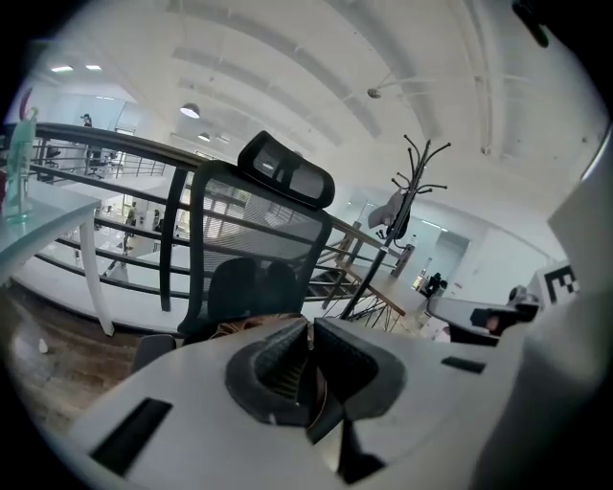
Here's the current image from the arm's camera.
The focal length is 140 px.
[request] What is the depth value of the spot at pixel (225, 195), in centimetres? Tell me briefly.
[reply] The distance between the lens and the spot at pixel (225, 195) is 34.8 cm.
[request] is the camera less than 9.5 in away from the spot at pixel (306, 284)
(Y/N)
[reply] N
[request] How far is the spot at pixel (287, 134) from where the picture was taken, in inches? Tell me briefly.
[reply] The spot at pixel (287, 134) sits 161.3 in from the camera.
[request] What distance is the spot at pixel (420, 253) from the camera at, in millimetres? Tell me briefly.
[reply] The spot at pixel (420, 253) appears at a camera distance of 3264 mm.
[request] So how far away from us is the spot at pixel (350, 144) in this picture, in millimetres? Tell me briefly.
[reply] Relative to the camera, the spot at pixel (350, 144) sits at a depth of 3768 mm.
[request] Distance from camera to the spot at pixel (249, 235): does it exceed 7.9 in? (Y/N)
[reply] Y
